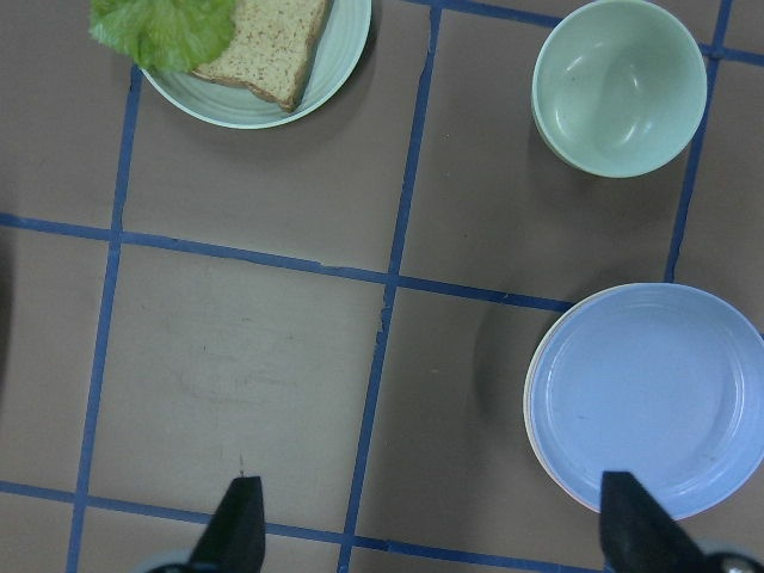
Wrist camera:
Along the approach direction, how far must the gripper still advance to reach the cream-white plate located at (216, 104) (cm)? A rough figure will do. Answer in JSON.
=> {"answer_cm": 32}
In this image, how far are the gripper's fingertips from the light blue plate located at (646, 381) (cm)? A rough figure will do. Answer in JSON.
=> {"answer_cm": 40}
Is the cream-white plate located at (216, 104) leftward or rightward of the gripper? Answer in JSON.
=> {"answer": "left"}
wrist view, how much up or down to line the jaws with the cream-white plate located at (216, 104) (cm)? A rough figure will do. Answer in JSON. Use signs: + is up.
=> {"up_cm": 18}
